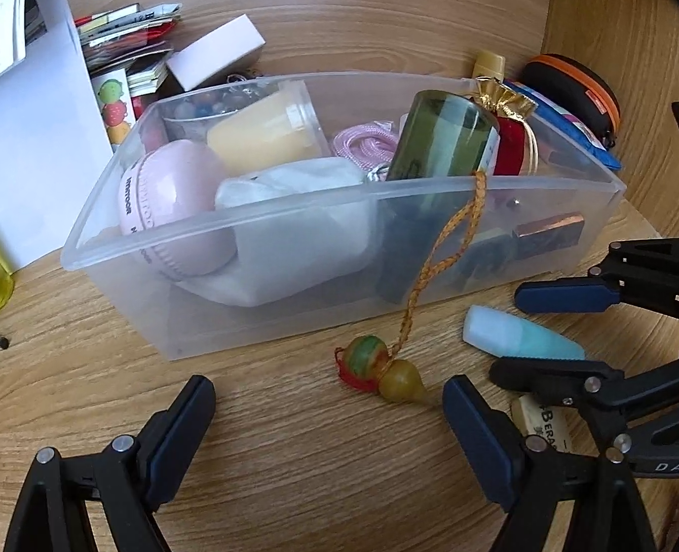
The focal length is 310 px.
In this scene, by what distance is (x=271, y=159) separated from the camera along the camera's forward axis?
0.525ft

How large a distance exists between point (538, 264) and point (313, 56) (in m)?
0.289

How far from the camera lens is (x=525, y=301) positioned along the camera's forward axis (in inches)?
5.83

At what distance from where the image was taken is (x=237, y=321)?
0.383 ft

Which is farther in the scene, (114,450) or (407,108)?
(407,108)

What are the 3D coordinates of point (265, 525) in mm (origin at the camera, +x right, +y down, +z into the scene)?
(-26, 90, 83)

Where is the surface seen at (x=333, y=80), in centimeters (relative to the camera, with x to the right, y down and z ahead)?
(-0.3, -14.0, 19.1)

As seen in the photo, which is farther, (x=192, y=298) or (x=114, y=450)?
(x=192, y=298)

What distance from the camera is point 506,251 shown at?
135mm

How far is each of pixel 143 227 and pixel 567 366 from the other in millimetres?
172

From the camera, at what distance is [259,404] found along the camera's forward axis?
0.116 meters

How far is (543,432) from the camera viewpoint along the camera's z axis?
9.8cm

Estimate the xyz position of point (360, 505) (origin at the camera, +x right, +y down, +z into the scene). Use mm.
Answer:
(9, 83, 91)

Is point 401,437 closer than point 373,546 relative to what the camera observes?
No

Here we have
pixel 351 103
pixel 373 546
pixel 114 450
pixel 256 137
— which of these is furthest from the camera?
pixel 351 103

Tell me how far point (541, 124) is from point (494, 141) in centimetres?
10.4

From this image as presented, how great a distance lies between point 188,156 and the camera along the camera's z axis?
11.1cm

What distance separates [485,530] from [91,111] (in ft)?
0.974

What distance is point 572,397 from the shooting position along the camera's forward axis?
0.288 feet

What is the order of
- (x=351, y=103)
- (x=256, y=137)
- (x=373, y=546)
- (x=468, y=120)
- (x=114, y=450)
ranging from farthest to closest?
1. (x=351, y=103)
2. (x=256, y=137)
3. (x=468, y=120)
4. (x=373, y=546)
5. (x=114, y=450)

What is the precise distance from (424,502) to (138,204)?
0.518 ft

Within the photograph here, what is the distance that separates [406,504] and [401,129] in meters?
0.244

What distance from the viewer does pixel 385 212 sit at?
0.092 m
